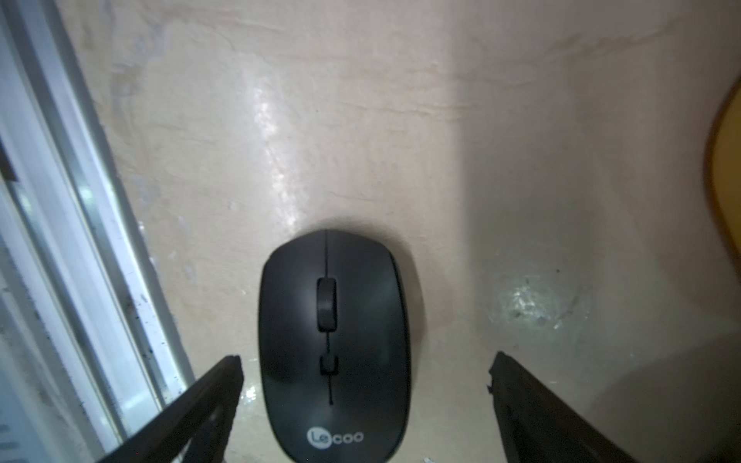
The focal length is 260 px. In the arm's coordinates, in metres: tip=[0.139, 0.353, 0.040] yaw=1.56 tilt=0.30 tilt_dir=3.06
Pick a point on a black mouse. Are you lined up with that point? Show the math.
Black mouse: at (333, 340)
Where the gripper would land: (367, 374)
Gap right in the picture ~ -0.013 m
Gap up in the picture ~ 0.012 m
Picture right, in the arm's axes = (cos(yaw), sin(yaw)) = (cos(1.56), sin(1.56)) = (0.011, 1.000)
Picture up, in the arm's axes = (-sin(yaw), cos(yaw)) = (-1.000, 0.011)
Move = gap right * picture right + gap up * picture up = -0.013 * (0.011, 1.000) + 0.012 * (-1.000, 0.011) = (-0.012, -0.013) m
Target = tip + move = (0.139, 0.353) + (-0.012, -0.013) = (0.127, 0.340) m
Length of the move = sqrt((-0.012)**2 + (-0.013)**2) = 0.018 m
Lined up (within 0.02 m)? 0.018 < 0.02, so yes
